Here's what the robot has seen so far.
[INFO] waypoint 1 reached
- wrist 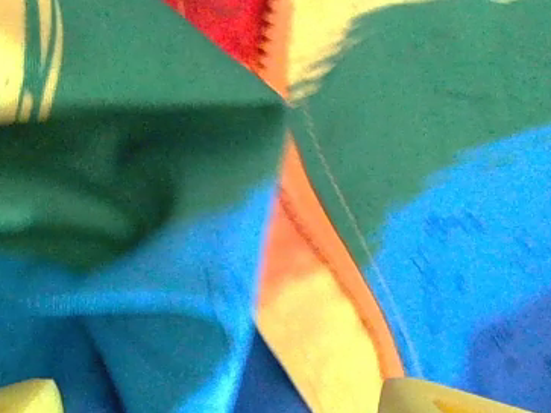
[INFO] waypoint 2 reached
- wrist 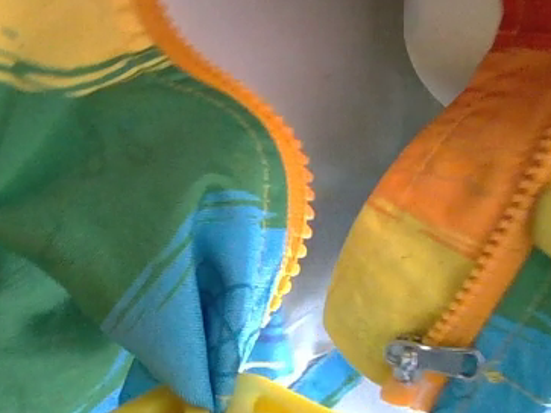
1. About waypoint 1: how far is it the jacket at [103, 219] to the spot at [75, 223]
0.005 metres
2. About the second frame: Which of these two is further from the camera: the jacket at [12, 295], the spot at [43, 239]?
the jacket at [12, 295]
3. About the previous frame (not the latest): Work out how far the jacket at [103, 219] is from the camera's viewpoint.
0.108 metres
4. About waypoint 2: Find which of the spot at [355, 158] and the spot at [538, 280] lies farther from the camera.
the spot at [355, 158]
